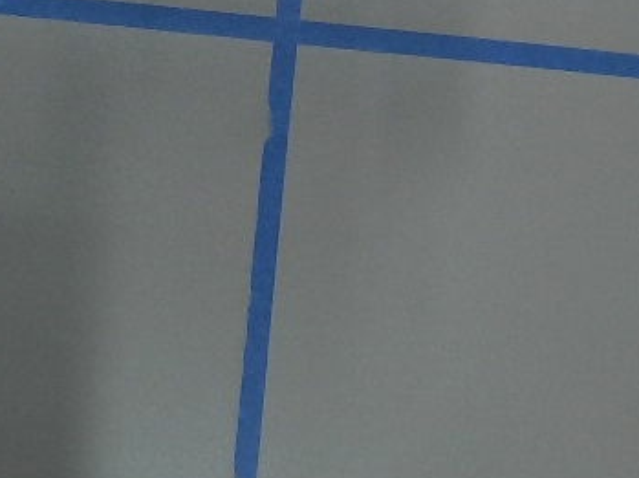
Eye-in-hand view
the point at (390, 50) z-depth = 35.1 cm
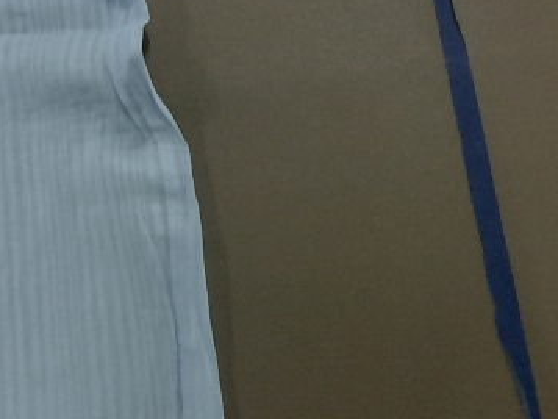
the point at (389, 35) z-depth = 30.3 cm
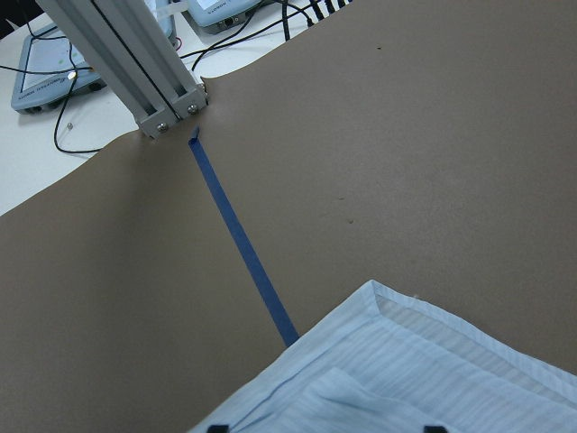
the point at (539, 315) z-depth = 22.7 cm
